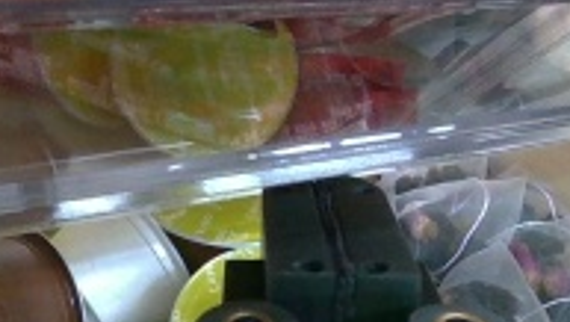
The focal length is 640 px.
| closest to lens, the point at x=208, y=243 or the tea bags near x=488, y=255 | point at x=208, y=243 |
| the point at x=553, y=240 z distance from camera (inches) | 9.2 |
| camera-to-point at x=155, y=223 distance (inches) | 7.1 |
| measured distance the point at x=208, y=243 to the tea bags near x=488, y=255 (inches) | 4.0 |
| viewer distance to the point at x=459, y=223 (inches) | 8.7 |
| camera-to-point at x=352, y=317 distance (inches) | 3.2 |
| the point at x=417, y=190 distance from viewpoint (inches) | 8.8 |
